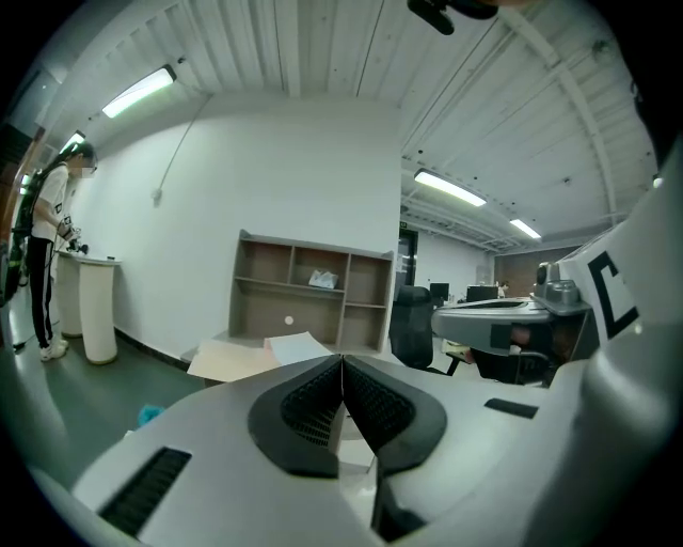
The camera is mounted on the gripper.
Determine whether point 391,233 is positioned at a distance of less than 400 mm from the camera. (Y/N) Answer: N.
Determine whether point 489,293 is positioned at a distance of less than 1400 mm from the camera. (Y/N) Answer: N.
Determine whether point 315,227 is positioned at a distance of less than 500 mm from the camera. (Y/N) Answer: N.
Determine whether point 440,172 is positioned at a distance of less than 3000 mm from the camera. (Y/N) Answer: Y.
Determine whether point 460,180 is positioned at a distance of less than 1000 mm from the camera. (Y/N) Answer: N.
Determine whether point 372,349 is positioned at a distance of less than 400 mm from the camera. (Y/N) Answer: N.
